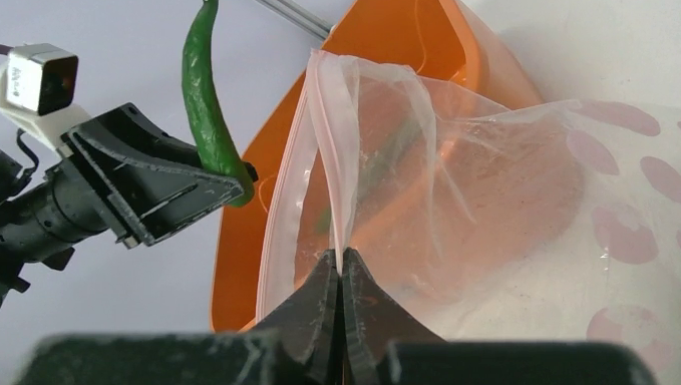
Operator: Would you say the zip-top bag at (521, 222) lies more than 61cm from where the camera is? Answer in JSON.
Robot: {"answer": false}
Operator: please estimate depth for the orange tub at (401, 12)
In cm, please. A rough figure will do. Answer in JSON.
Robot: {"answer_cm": 45}
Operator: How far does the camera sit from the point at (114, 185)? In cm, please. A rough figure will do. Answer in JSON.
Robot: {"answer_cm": 31}
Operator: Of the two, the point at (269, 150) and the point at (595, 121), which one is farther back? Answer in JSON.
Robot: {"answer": "point at (269, 150)"}
